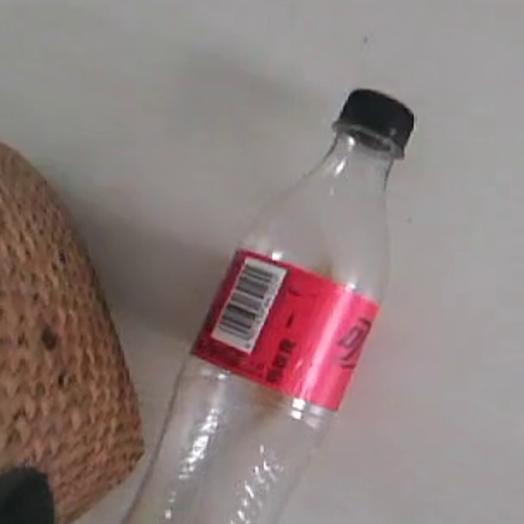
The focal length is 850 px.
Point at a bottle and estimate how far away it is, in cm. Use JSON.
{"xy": [266, 376], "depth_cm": 30.5}
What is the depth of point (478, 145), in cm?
37.7
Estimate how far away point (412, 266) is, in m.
0.37
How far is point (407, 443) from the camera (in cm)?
35.8
